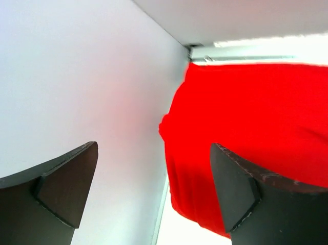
Prompt: How far to the side of the end effector does the folded t-shirts at pixel (256, 117) lie? Tell me briefly.
Response: Should be 0.133 metres right.

Prompt: How far forward must the end effector still travel before its fingertips draw even with the folded t-shirts at pixel (256, 117)? Tell me briefly.
Response: 0.095 metres or so.

